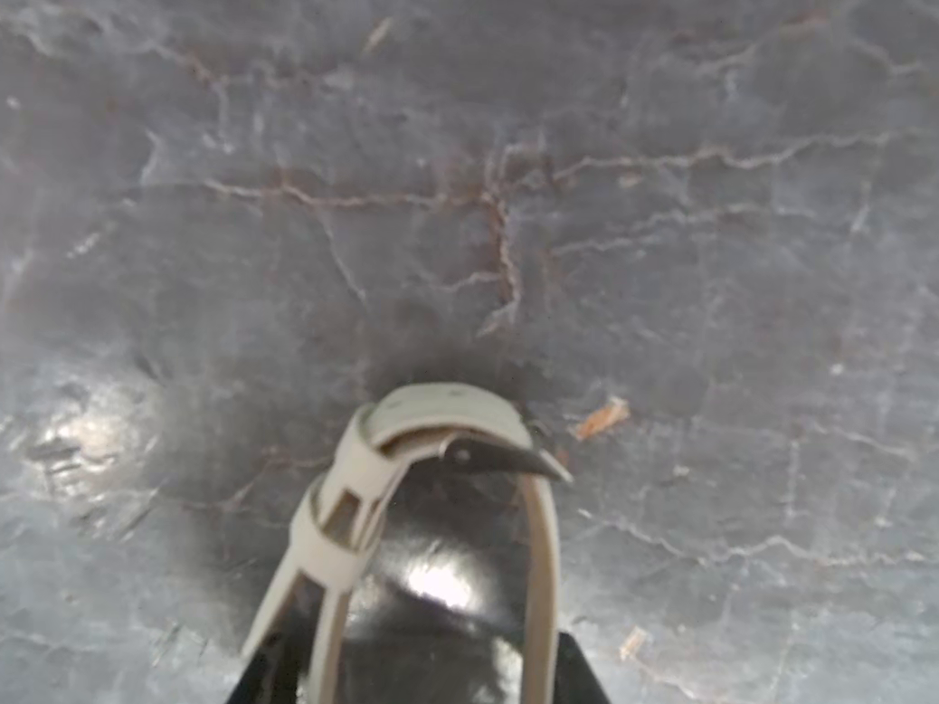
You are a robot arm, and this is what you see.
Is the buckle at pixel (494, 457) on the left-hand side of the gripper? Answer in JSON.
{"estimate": false}
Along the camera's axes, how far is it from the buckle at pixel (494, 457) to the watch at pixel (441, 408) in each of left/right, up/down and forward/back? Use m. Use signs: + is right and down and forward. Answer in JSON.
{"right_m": -0.008, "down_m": -0.007, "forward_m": -0.004}
